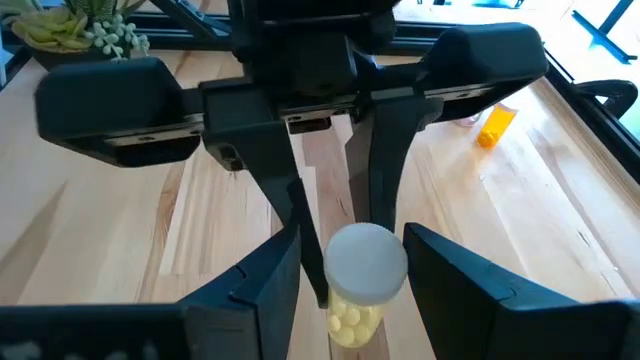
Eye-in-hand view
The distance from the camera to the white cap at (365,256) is 3.9 in.
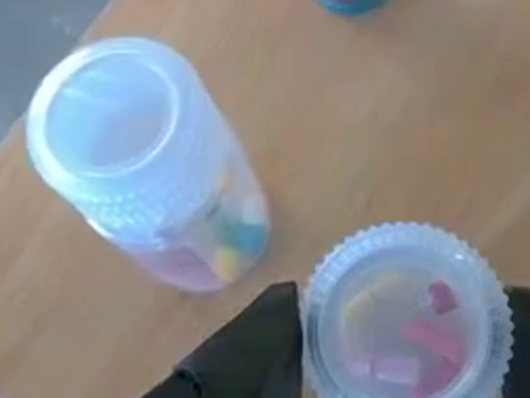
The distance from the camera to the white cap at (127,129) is 4.6 in.
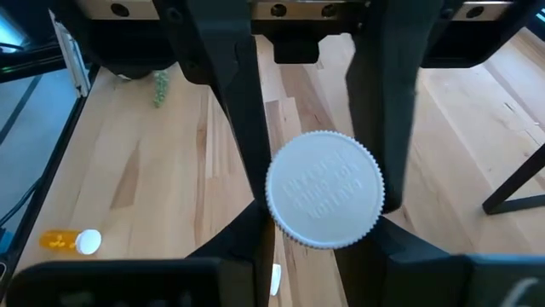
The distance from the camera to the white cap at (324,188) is 2.7 in.
